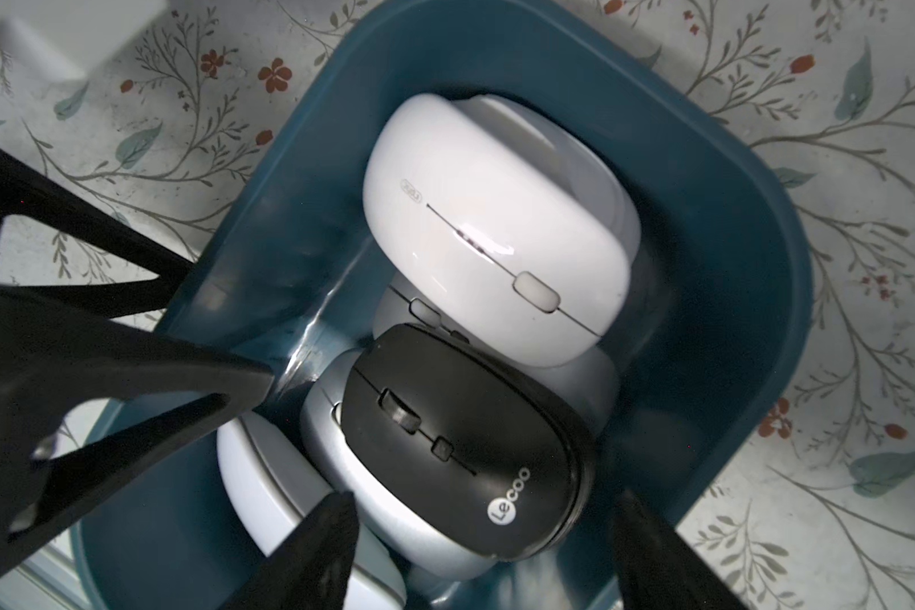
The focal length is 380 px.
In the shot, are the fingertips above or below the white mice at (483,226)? below
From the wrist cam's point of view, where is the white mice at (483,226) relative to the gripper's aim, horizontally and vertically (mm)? left: 4 mm, then up: 51 mm
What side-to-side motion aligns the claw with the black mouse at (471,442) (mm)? left: 7 mm
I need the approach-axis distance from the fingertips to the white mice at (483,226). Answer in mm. 59 mm
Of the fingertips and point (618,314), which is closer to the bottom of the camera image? the fingertips
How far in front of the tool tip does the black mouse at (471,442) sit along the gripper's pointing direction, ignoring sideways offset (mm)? 35 mm
